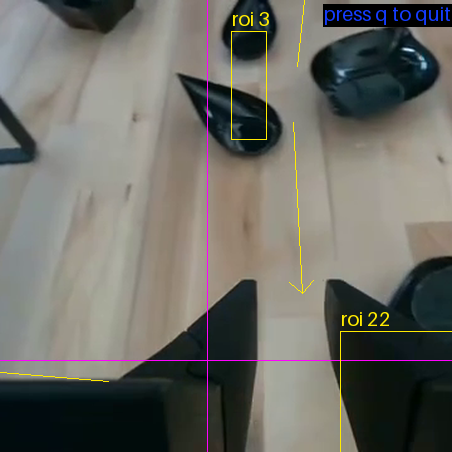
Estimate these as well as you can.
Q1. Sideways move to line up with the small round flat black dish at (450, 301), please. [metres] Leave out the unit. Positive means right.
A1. 0.089

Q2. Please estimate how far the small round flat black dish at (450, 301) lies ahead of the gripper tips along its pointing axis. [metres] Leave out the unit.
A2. 0.087

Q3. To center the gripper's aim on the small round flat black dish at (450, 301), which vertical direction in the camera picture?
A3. down

